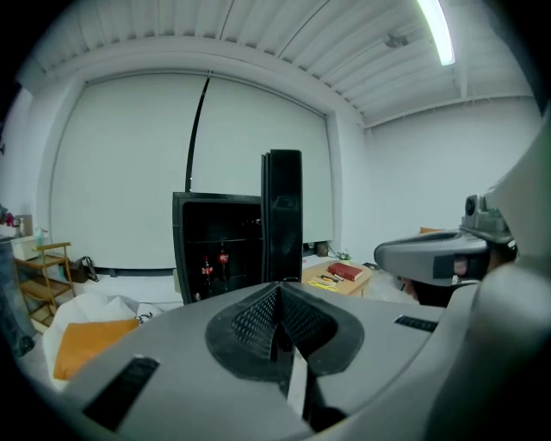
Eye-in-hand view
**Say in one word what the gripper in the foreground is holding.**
Nothing

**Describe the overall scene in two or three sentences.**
A wide fisheye view shows a white room with large pale blinds and a ribbed ceiling with a bright strip light. A black cabinet stands open near the middle, with a wooden shelf to the left and a wooden table holding a red item to the right. Grey robot parts fill the foreground and the right side.

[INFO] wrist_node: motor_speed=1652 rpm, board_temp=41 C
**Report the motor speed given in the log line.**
The motor speed is 1652 rpm.

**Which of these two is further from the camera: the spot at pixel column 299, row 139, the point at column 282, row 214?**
spot at pixel column 299, row 139

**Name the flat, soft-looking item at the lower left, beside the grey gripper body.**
An orange-brown cushion or folded cloth

